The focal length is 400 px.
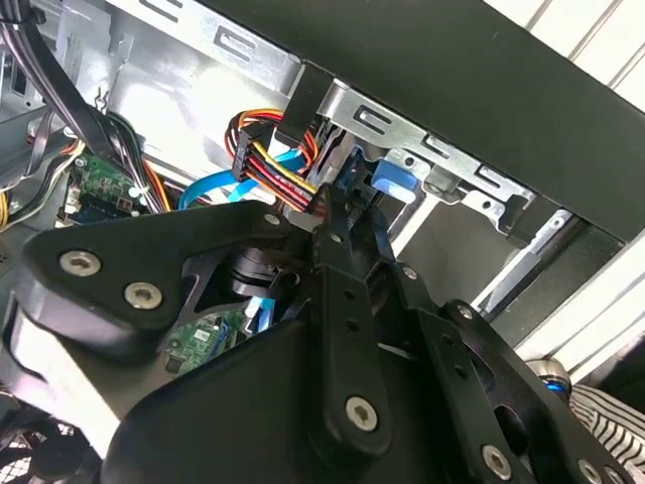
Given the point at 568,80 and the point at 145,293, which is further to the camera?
the point at 568,80

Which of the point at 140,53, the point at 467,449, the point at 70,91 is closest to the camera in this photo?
the point at 467,449

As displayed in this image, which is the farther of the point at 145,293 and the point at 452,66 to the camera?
the point at 452,66

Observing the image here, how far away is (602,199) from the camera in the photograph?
135 mm

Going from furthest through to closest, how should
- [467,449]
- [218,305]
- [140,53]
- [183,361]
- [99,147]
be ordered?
[183,361] → [140,53] → [99,147] → [218,305] → [467,449]

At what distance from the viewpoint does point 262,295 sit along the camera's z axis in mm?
108

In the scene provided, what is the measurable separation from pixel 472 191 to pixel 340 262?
0.073 metres

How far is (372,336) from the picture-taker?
0.081 metres

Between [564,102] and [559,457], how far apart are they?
0.097 metres

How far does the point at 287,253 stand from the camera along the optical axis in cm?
10.9

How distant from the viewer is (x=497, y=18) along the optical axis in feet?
0.353

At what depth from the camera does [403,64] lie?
114 mm

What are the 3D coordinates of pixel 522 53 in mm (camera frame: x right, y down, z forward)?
(57, -53, 112)

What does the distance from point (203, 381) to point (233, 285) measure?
1.68 inches

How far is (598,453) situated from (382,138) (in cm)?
9.9

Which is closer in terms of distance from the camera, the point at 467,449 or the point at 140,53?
the point at 467,449

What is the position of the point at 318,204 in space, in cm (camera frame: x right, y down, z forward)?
(-0.1, -1.3, 14.6)

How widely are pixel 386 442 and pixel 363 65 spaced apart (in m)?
0.097

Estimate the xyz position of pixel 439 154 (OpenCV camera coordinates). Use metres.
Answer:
(0.040, -0.028, 0.133)

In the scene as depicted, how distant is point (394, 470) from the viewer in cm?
6.5

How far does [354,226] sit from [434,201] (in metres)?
0.033

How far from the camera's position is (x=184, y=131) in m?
0.300

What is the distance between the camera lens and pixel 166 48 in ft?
0.885
